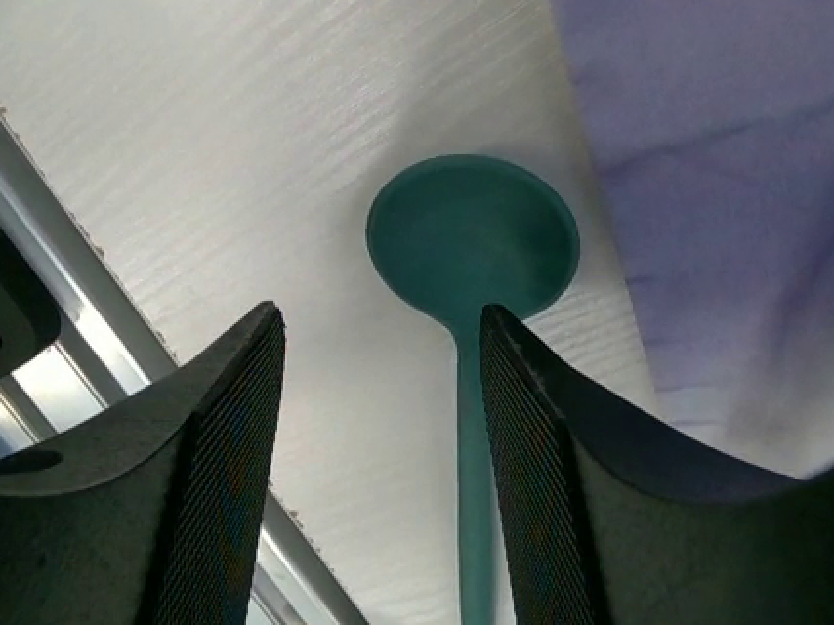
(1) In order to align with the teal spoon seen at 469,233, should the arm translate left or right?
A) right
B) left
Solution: A
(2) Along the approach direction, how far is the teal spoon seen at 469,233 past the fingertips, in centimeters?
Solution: 1.9 centimeters
